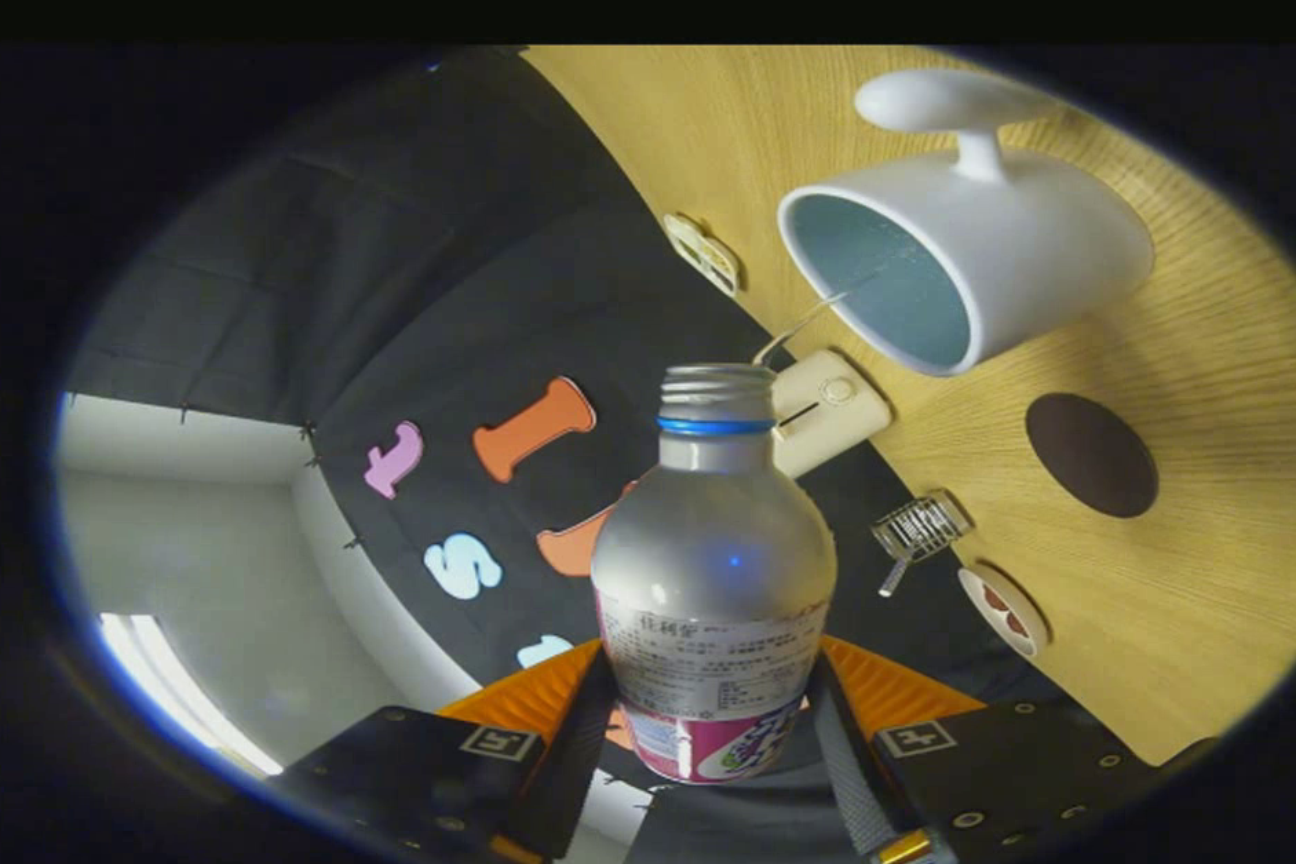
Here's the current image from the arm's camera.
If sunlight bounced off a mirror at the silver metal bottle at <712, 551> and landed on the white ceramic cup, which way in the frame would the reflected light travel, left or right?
Right
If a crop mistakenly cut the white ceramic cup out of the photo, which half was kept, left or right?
Left
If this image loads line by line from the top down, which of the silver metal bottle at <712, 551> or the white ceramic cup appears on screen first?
The white ceramic cup
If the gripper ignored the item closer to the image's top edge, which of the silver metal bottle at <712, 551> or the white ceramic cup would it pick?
The silver metal bottle
